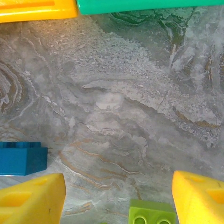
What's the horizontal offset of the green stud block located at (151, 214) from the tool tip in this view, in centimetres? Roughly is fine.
2 centimetres to the right.

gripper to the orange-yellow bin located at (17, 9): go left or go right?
Left.

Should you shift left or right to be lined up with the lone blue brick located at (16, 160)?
Left.

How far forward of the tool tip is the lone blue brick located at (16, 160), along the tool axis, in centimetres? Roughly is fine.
3 centimetres.

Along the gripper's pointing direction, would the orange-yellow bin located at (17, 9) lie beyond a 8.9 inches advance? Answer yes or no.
No.

